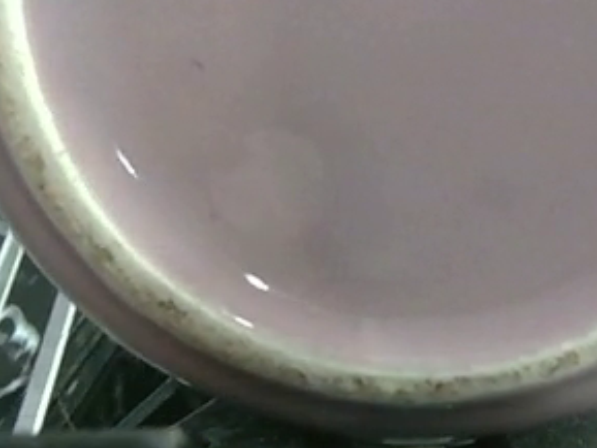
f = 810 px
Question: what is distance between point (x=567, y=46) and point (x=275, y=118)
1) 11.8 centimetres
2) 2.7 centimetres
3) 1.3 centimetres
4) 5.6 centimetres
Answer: 2

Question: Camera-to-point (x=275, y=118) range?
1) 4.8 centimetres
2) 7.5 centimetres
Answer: 2

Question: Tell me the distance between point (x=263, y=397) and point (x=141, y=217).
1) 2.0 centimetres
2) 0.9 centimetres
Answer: 1

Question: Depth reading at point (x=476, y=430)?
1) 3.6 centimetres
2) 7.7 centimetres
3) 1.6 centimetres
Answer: 2

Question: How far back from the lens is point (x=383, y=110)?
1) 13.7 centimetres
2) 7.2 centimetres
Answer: 2

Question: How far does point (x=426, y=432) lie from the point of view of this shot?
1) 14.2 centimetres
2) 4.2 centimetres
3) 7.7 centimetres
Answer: 3

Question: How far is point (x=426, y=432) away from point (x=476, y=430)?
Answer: 0.5 centimetres

